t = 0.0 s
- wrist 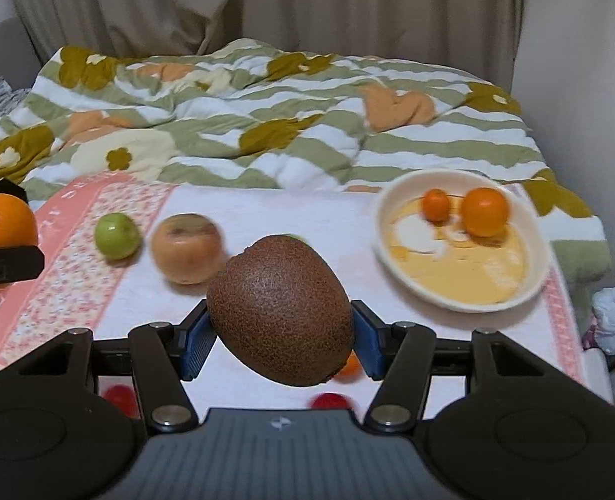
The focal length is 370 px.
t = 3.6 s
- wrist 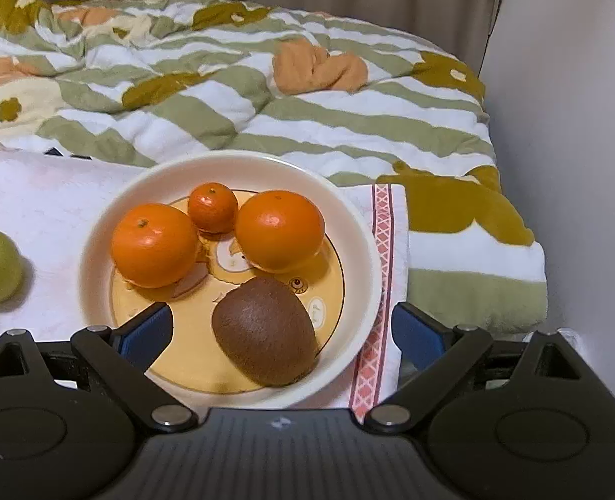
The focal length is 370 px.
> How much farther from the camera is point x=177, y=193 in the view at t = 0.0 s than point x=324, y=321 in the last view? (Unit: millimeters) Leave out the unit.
219
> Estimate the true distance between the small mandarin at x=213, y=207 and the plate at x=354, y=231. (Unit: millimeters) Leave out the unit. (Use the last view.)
100
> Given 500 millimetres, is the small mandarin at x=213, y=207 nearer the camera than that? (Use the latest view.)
Yes.
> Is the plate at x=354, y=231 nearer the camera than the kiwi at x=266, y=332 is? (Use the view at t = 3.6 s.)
No.
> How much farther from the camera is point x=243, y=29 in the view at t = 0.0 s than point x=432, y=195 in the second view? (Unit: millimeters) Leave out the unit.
826
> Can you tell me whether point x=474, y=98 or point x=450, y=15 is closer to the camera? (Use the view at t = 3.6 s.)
point x=474, y=98
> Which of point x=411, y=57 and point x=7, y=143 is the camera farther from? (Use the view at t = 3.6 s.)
point x=411, y=57
